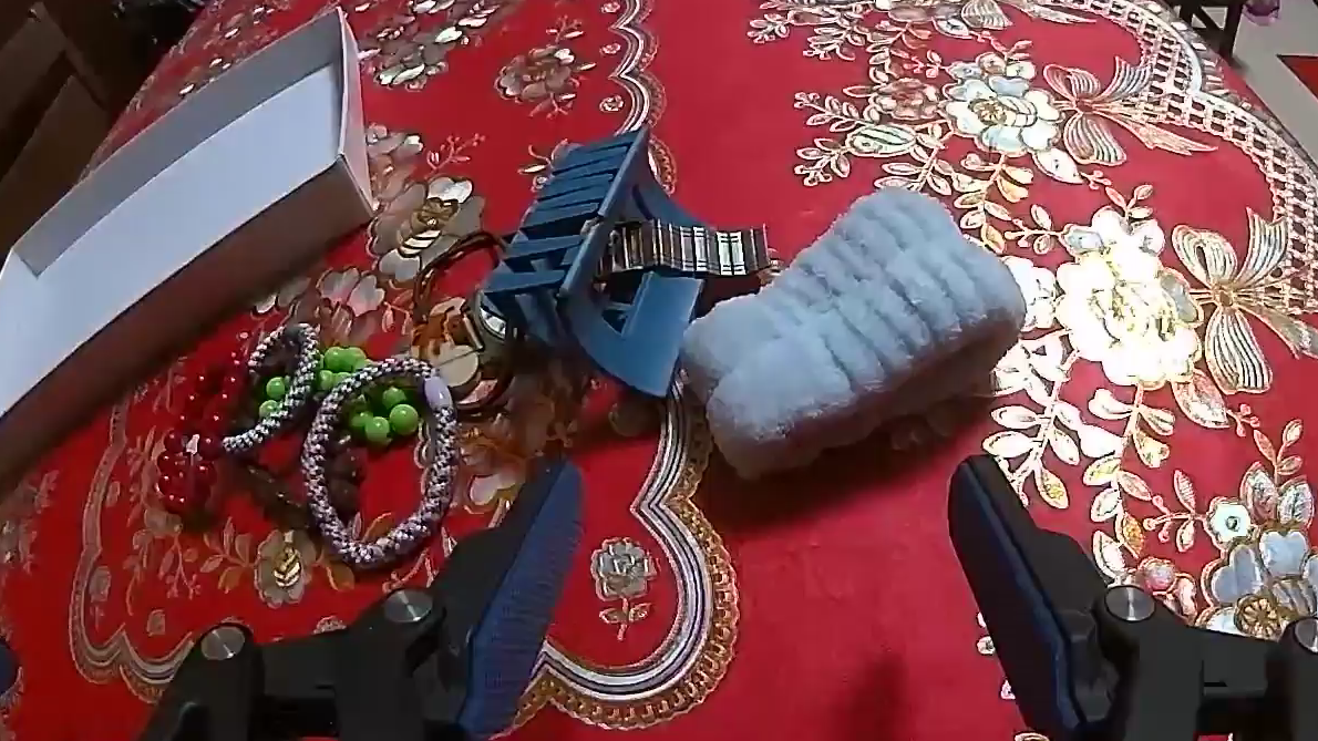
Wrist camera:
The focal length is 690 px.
Set the gripper width for the pale blue fluffy scrunchie: how wide is it? Answer: The pale blue fluffy scrunchie is roughly 0.049m across.
Compute the real length of the pale blue fluffy scrunchie. Answer: The length of the pale blue fluffy scrunchie is about 0.079m.
Give me the depth of the pale blue fluffy scrunchie. Answer: Looking through the camera, the pale blue fluffy scrunchie is about 0.157m away.
